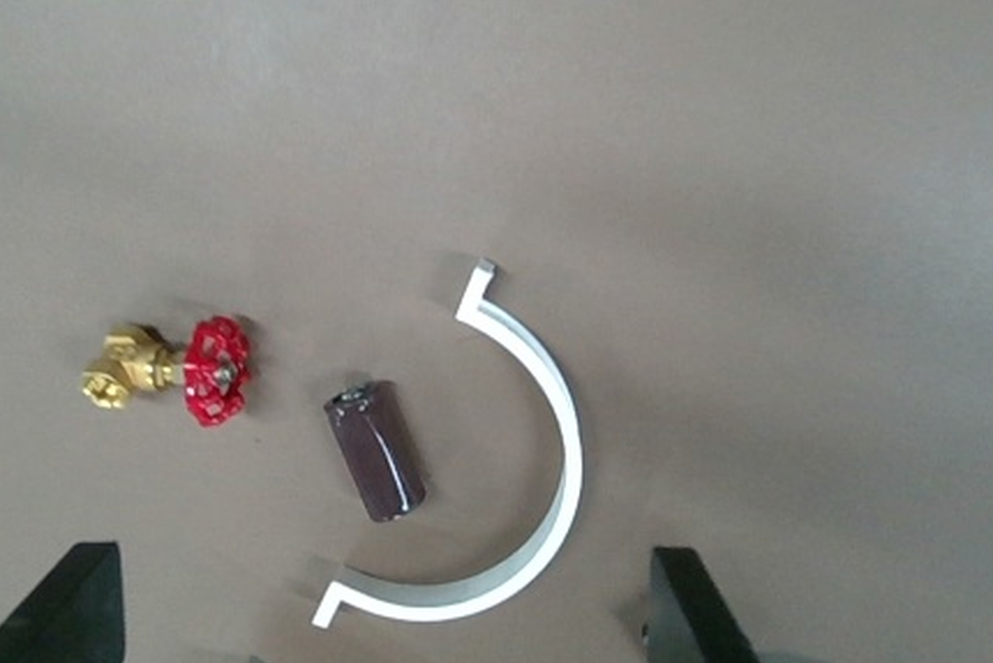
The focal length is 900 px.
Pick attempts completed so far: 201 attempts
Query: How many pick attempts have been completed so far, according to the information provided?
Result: A total of 201 pick attempts have been completed so far.
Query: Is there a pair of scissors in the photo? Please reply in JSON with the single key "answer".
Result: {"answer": "no"}
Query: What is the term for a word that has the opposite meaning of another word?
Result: A word with the opposite meaning of another word is called an antonym.
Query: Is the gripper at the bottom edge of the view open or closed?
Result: Open.
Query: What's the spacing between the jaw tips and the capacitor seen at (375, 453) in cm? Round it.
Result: The fingertips are 26cm from the capacitor seen at (375, 453).
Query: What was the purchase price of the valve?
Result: The photo cannot show that.
